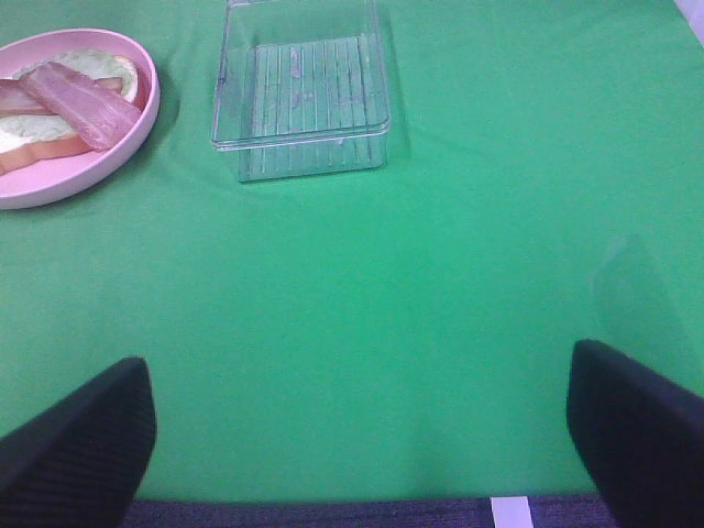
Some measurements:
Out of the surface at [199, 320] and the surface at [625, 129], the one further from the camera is the surface at [625, 129].
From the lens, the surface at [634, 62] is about 47.0 cm away.
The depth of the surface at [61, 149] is 45.2 cm.
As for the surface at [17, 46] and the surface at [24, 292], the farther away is the surface at [17, 46].
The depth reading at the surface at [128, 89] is 46.9 cm.
